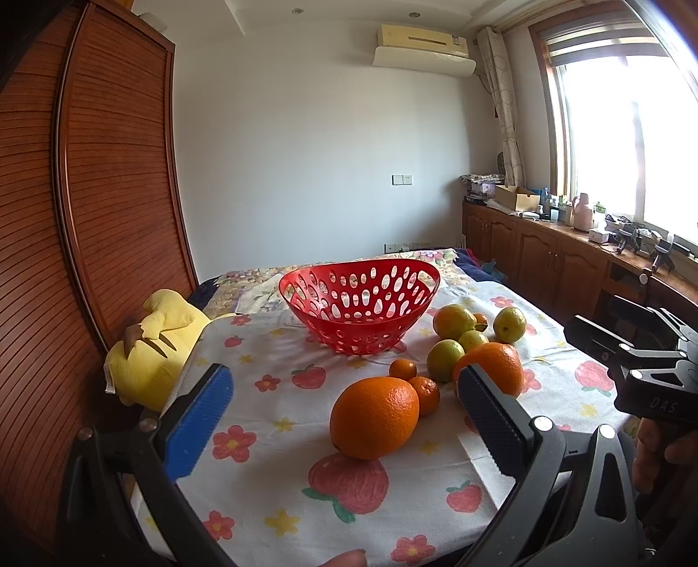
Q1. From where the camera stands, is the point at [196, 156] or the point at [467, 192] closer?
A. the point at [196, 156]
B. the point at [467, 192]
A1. A. the point at [196, 156]

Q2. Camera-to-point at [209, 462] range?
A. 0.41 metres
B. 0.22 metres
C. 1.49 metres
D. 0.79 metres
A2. B. 0.22 metres

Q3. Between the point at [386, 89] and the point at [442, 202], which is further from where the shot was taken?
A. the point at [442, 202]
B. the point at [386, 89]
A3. A. the point at [442, 202]

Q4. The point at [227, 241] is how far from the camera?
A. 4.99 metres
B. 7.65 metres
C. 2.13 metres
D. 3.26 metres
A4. C. 2.13 metres

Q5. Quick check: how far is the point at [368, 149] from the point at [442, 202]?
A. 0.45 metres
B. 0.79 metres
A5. B. 0.79 metres

